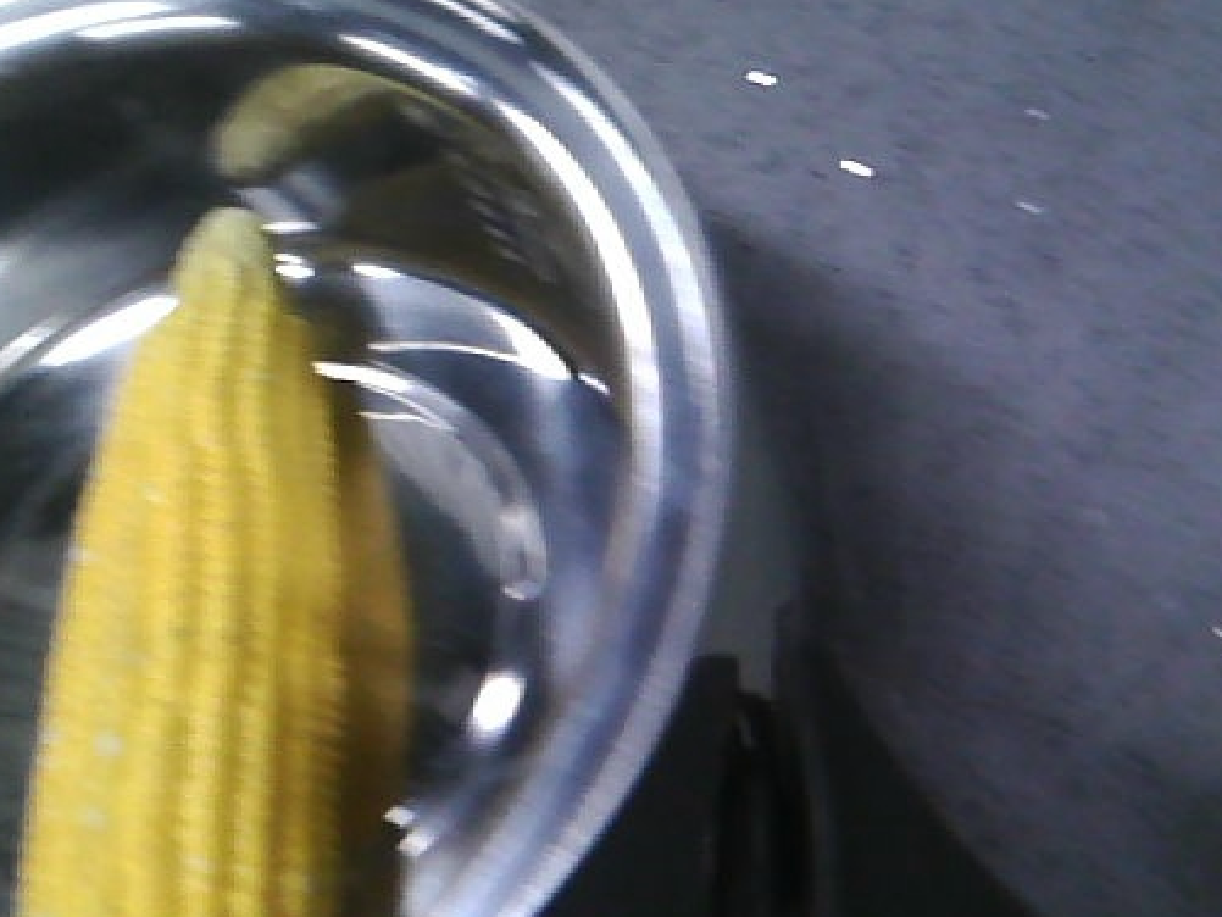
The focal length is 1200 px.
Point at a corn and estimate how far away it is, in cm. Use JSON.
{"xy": [218, 774], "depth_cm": 20.8}
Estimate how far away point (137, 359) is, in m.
0.250
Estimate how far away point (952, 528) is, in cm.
30.6
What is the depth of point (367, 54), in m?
0.227
